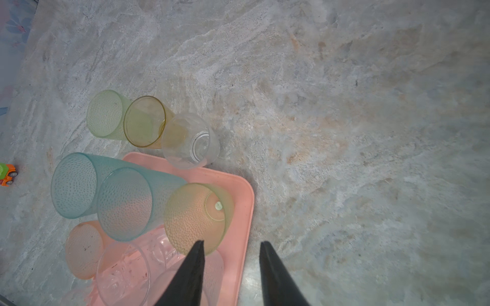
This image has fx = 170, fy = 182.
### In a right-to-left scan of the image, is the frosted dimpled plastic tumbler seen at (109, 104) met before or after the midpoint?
After

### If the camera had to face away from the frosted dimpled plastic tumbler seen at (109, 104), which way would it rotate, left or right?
Right

